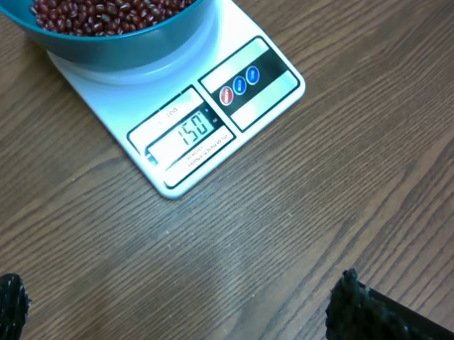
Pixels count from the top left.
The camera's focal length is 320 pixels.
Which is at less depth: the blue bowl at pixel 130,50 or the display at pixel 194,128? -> the blue bowl
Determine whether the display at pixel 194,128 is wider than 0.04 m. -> nope
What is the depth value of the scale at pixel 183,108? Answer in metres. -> 0.254 m
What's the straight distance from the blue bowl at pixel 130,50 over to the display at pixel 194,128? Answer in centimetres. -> 8.2 cm
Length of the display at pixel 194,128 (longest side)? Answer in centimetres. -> 5.6 cm
